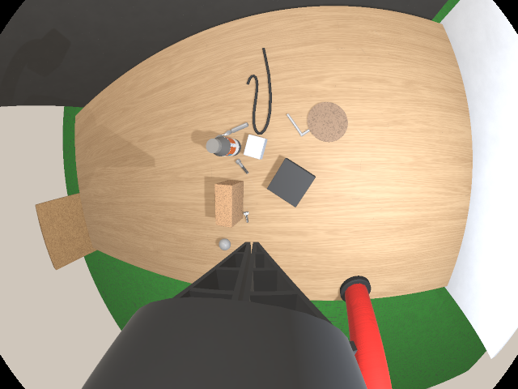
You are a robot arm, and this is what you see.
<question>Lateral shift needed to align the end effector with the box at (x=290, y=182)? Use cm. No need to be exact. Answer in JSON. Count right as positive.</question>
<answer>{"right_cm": 7}</answer>
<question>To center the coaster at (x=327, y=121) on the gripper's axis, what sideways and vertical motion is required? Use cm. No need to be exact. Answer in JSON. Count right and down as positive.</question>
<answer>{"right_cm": 15, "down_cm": -15}</answer>
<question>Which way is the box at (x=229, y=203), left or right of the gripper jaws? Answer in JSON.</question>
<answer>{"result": "left"}</answer>
